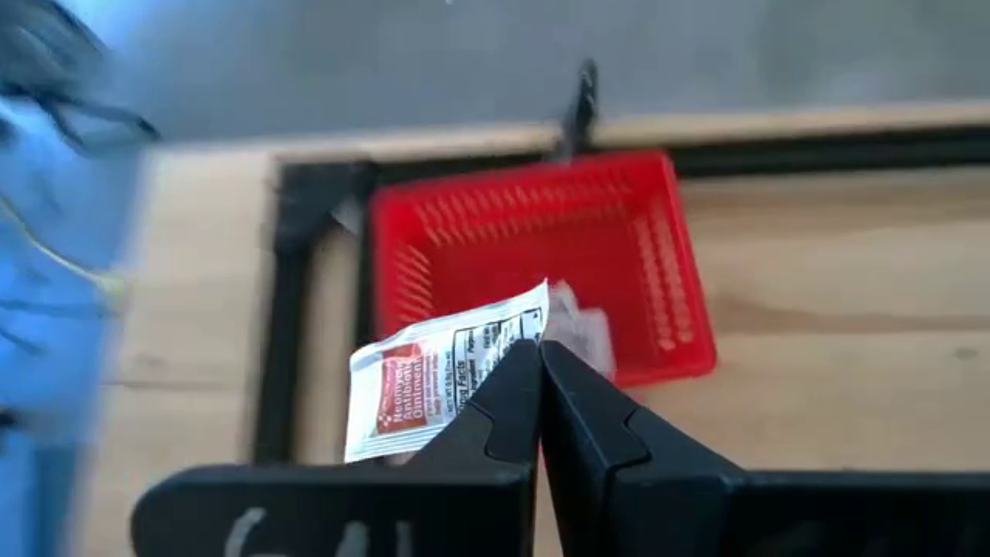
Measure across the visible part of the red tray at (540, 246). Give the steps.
True span ≈ 15.4 cm
Edge pixels: (376, 307), (694, 258)
Span in the image = √((694 - 376)² + (307 - 258)²) = 322 px
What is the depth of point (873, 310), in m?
0.274
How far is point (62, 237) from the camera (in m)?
1.304
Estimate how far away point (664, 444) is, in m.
0.064
